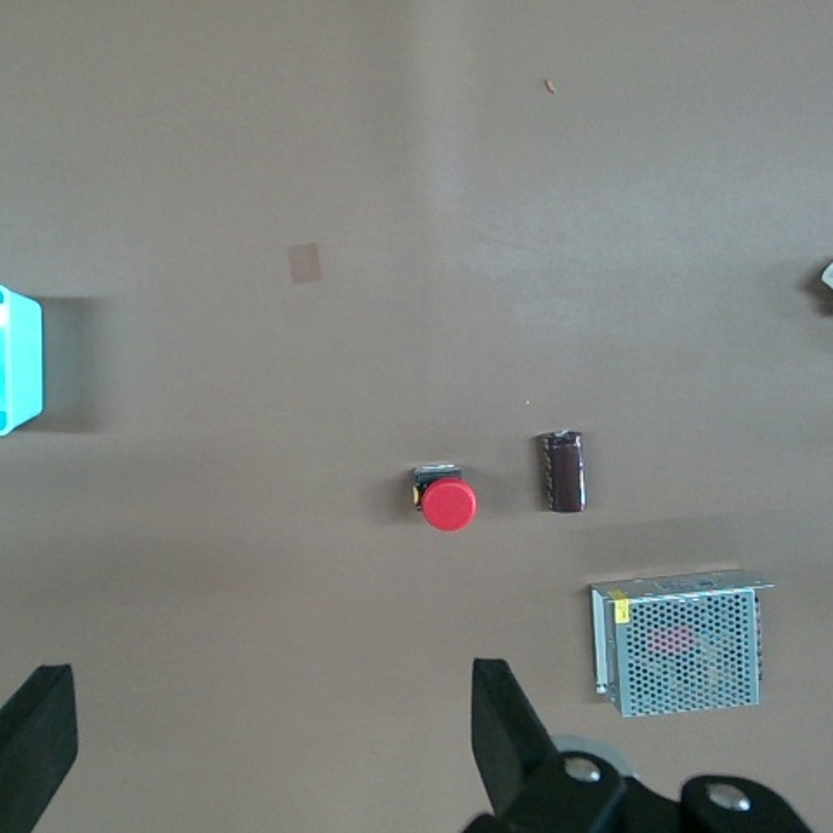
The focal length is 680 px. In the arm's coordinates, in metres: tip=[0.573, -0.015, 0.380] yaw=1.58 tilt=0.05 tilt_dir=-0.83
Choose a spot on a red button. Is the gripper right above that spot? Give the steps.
Red button: at (446, 498)
Spot straight below the gripper: (326, 440)
Offset right in the picture ≈ 0.088 m
Offset up in the picture ≈ -0.033 m
Picture right, in the arm's axes = (cos(yaw), sin(yaw)) = (cos(1.58), sin(1.58)) = (-0.009, 1.000)
Picture up, in the arm's axes = (-sin(yaw), cos(yaw)) = (-1.000, -0.009)
Move = offset right · picture right + offset up · picture up = 0.088 · (-0.009, 1.000) + (-0.033) · (-1.000, -0.009) = (0.032, 0.088) m
New position = tip + move = (0.573, -0.015) + (0.032, 0.088) = (0.605, 0.073) m
Distance to move = √(0.032² + 0.088²) = 0.094 m
Lined up (within 0.02 m)? 0.094 ≥ 0.02, so no
